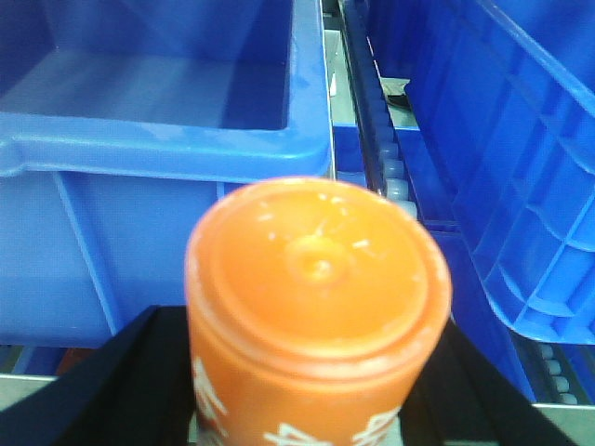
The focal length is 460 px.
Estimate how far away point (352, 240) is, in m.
0.083
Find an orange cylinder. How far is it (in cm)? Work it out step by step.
Location: (316, 269)
Edges: (188, 311), (450, 311)
Span in the image = 450 − 188 = 262 px
Actual span ≈ 4.3 cm
Distance from the camera = focal length × actual span / span in the image = 460 × 4.3 / 262 = 7.5 cm
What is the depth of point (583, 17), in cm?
56.5
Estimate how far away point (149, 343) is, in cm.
9.1
